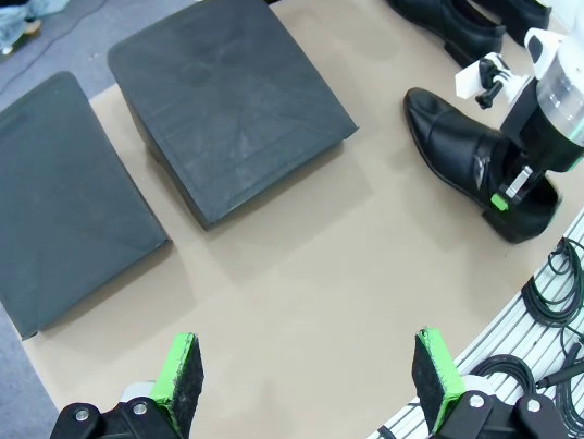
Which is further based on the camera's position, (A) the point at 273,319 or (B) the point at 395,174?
(B) the point at 395,174

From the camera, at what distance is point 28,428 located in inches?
43.16

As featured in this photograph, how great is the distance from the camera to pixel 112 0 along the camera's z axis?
70.27 inches

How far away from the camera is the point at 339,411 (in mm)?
422

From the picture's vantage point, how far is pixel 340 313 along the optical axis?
0.46 m

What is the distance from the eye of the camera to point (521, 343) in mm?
603

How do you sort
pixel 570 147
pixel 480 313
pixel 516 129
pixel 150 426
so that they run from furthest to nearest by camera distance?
pixel 480 313 → pixel 516 129 → pixel 570 147 → pixel 150 426

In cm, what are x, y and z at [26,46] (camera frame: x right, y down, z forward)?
(-146.5, -96.7, 166.8)

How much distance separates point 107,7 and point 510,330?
2.27 m

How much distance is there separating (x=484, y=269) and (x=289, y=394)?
30.5cm

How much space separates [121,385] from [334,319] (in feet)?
0.89

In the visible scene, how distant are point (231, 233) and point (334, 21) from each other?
40.0 cm

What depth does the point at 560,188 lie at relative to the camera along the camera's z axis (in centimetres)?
54.1

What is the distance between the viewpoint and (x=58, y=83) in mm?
394

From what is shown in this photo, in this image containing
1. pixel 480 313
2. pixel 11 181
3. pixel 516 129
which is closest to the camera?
pixel 516 129

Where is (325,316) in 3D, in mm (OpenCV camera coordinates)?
(40, 115, 457)

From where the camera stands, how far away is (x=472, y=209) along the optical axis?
51.5cm

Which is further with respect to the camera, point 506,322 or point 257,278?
point 506,322

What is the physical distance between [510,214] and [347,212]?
8.37 inches

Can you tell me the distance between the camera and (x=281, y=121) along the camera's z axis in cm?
45.2

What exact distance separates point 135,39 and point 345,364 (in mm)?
465

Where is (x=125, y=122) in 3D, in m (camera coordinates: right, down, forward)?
(-0.237, -0.139, 0.515)

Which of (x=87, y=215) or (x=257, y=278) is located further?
(x=257, y=278)
